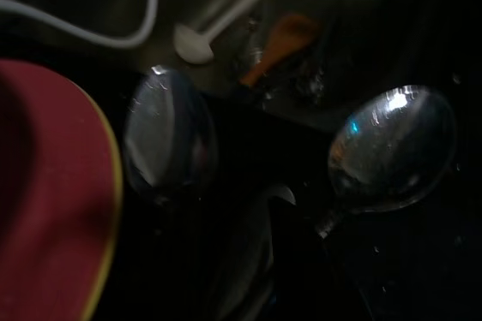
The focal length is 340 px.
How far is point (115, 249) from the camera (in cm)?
14.1
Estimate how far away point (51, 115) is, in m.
0.17
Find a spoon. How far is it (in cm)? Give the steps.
Location: (376, 177)
Edges: (360, 108), (399, 208)
Size in pixels = sqrt((399 - 360)^2 + (208 - 108)^2) = 107 px
Actual size: about 3.8 cm
Depth = focal length * actual size / size in pixels = 340 * 3.8 / 107 = 12.1 cm
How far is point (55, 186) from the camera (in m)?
0.15
